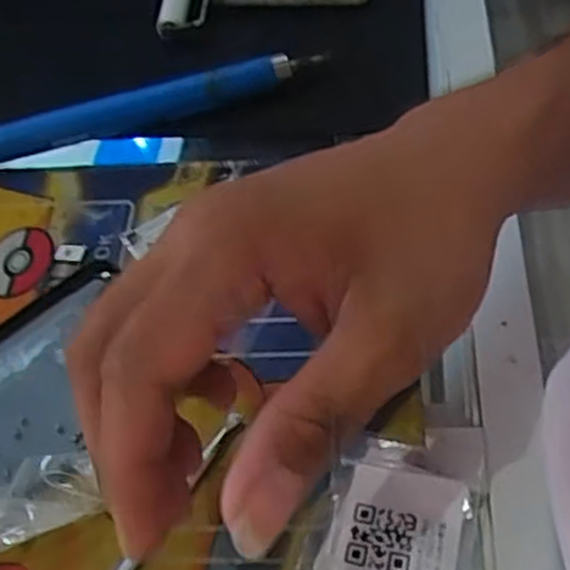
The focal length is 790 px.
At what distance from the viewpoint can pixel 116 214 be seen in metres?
0.381

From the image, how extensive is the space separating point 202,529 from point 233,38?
30.3cm

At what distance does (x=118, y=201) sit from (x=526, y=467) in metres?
0.224

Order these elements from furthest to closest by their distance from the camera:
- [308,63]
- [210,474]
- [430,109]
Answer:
[308,63] > [210,474] > [430,109]

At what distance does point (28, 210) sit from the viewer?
1.266 ft

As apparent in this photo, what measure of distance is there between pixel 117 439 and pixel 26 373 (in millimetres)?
140

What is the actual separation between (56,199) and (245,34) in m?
0.162

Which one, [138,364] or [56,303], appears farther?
[56,303]

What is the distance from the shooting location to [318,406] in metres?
0.194

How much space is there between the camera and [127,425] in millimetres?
202

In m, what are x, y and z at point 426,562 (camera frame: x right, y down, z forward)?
(0.047, 0.092, 0.260)

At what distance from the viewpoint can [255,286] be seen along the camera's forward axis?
205mm

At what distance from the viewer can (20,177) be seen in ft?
1.325

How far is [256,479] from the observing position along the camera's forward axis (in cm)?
19.0

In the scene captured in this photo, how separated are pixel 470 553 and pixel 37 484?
0.154m

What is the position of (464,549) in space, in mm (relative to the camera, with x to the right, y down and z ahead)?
(60, 88, 261)

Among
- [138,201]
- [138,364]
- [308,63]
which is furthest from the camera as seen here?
[308,63]

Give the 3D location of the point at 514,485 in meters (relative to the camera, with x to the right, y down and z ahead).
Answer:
(0.082, 0.072, 0.280)

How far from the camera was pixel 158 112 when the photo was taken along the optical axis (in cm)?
41.3

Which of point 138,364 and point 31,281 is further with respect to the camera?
point 31,281

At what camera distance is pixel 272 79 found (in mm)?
419

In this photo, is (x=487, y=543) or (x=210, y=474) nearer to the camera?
(x=487, y=543)
